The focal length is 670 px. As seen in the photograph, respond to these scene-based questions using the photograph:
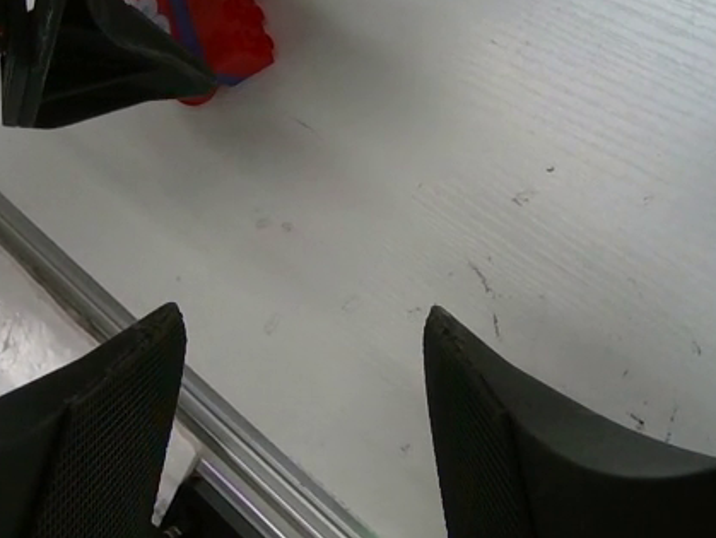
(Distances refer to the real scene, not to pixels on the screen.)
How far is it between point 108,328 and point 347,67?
22.5 centimetres

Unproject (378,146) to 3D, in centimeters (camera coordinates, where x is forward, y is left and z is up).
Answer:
(31.3, -0.9, 5.8)

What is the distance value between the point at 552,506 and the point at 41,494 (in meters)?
0.056

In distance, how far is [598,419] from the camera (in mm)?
89

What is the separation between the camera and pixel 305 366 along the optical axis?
34.7 centimetres

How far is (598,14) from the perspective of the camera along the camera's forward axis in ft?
0.861

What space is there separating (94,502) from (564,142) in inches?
9.21

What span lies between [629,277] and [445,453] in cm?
17.8

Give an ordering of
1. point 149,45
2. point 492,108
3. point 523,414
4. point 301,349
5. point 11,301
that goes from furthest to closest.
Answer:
1. point 11,301
2. point 301,349
3. point 492,108
4. point 149,45
5. point 523,414

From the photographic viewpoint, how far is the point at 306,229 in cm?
33.6

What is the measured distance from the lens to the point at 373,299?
1.063 ft

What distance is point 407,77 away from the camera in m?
0.302

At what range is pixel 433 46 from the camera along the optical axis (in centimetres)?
29.4

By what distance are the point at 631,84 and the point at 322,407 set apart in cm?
20.7

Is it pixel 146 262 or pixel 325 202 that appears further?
pixel 146 262

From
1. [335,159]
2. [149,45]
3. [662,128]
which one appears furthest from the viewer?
[335,159]

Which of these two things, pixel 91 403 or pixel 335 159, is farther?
pixel 335 159

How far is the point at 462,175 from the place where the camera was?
0.971ft

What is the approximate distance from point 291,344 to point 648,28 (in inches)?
8.55

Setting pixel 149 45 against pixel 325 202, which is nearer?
pixel 149 45

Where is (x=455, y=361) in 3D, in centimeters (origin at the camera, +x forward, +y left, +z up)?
(11.1, -1.6, -1.5)

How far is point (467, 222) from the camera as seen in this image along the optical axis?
0.297m

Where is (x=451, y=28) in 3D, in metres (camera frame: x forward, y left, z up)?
(0.290, -0.041, 0.105)
